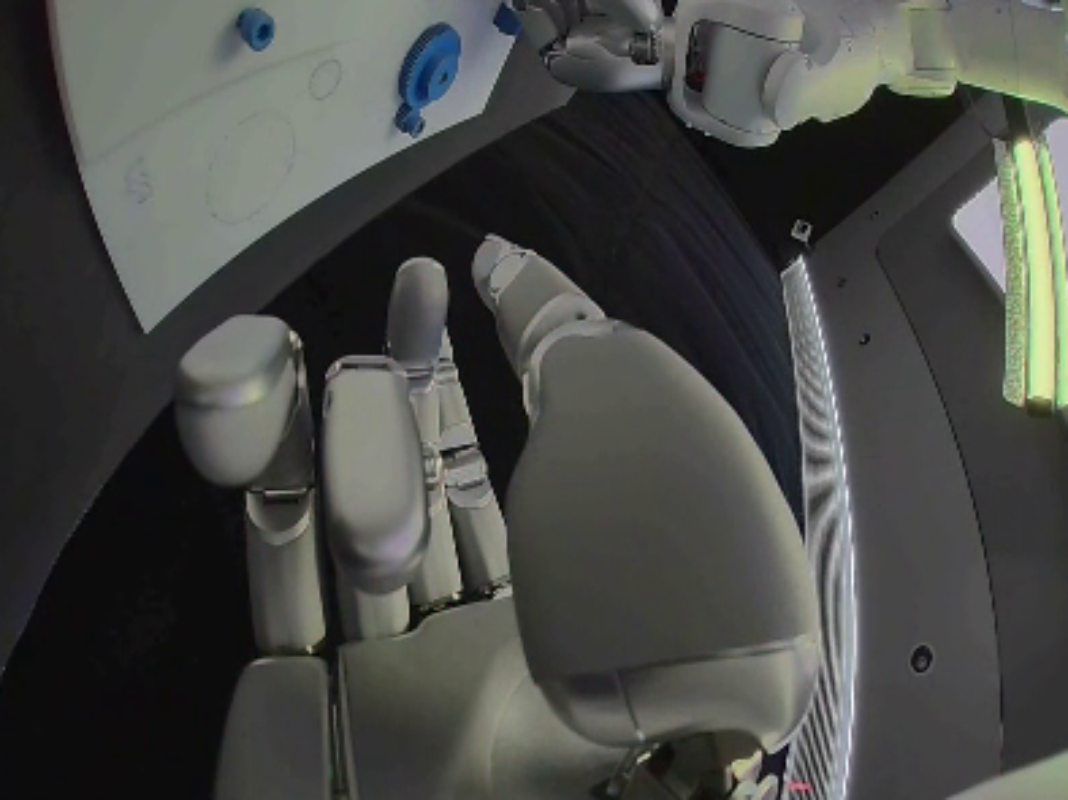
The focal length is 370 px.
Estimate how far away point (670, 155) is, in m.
1.926
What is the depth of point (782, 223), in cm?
226.4
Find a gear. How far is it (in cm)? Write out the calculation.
Position in the image: (429, 74)
Endpoints: (411, 104), (448, 29)
Size in pixels = sqrt((448 - 411)^2 + (104 - 29)^2) = 84 px
Real size: about 5.6 cm
Depth = focal length * real size / size in pixels = 370 * 5.6 / 84 = 24.7 cm
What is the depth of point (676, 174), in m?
1.839
